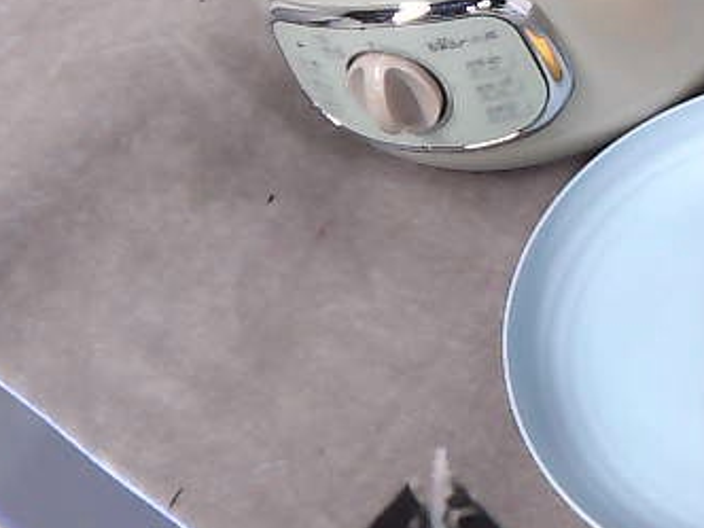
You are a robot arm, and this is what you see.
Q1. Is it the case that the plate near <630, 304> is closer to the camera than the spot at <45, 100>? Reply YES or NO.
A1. YES

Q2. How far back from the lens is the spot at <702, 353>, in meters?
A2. 0.342 m from the camera.

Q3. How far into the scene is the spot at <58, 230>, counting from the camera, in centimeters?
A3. Around 55.6 cm.

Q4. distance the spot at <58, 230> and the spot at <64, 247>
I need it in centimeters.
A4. Estimated: 1.4 cm.

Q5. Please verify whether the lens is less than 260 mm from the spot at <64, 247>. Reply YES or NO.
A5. NO

